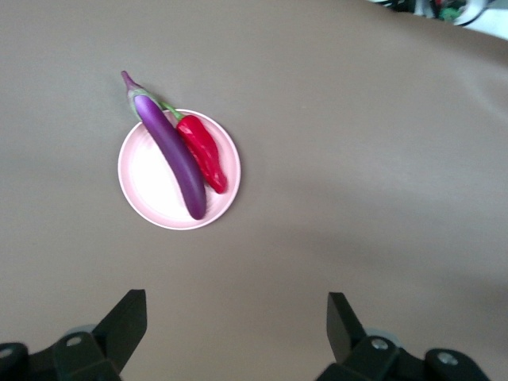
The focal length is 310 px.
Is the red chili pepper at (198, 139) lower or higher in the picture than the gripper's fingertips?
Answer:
higher
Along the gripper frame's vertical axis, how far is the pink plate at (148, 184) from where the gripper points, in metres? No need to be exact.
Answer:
0.05 up
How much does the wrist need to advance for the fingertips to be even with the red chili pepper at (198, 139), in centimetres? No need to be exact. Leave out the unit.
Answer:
33
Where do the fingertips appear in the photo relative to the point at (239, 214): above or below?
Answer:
below
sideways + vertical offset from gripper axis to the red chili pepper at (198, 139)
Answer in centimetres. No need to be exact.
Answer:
8 left / 12 up
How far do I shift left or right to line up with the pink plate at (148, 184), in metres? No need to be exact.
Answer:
0.17 left
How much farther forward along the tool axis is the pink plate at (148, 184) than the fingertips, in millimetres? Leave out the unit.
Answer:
366
